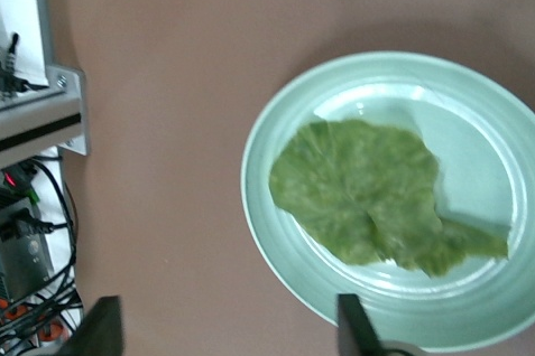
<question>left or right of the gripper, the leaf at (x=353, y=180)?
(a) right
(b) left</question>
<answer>(a)</answer>
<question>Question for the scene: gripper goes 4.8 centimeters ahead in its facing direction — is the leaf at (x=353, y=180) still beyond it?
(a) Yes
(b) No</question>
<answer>(a)</answer>
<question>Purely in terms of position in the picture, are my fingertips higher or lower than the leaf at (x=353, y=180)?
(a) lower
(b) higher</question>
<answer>(a)</answer>
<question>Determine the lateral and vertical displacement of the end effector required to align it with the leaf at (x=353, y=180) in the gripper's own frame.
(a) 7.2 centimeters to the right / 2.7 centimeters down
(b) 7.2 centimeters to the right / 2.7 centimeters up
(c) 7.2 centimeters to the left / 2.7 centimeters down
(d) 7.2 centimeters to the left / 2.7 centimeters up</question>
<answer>(b)</answer>
